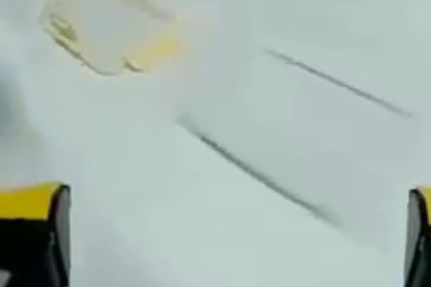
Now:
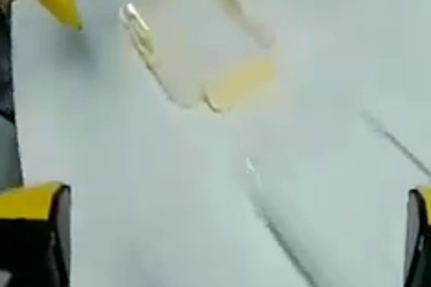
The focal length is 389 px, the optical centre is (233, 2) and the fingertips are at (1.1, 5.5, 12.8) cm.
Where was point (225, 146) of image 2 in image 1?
[155, 96]
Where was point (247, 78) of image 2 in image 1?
[162, 44]
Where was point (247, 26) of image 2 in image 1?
[152, 7]
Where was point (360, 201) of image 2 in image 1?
[284, 112]
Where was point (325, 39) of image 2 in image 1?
[220, 3]
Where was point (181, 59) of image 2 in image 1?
[99, 41]
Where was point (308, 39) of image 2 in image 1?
[208, 7]
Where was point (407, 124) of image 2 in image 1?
[310, 52]
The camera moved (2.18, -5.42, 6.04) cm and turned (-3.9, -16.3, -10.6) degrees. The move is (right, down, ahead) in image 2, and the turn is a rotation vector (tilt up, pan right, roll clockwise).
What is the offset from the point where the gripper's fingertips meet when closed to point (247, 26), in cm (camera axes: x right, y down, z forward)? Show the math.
Same point in image 1: (152, 7)
Lens distortion: small
Corrected for the turn = (152, 7) rotated by (3.9, 16.3, 10.6) degrees = (266, -24)
Parallax in y = -24 - 26 = -50 px
Pixels from centre = -24 - 2 = -26 px
Depth = (focal length * move down - pixels from centre * move ahead) / parallax = (389 * (-5.42) - (-26) * 6.04) / (-50) = (-2108.38 - (-157.04)) / (-50) = -1951.34 / (-50) = 39.0 cm
Right of the camera = (x - centre x) * depth / focal length = (247 - 233) * 39.0 / 389 = 1.4 cm
Down from the camera = (y - centre y) * depth / focal length = (26 - 2) * 39.0 / 389 = 2.4 cm
Offset = (right, down, depth) - fingertips = (1.4, 2.4, 39.0) - (1.1, 5.5, 12.8) = (0.3, -3.1, 26.2) cm
Between the fingers? no
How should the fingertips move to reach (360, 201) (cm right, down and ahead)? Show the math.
Same point in image 1: (284, 112)
Lens distortion: too large to triangulate
Depth by eye ≈ 22.2 cm
Right of the camera ≈ 8.3 cm
Down from the camera ≈ 13.1 cm
Offset = (right, down, depth) - fingertips = (8.3, 13.1, 22.2) - (1.1, 5.5, 12.8) = (7.2, 7.6, 9.4) cm
Between the fingers? no
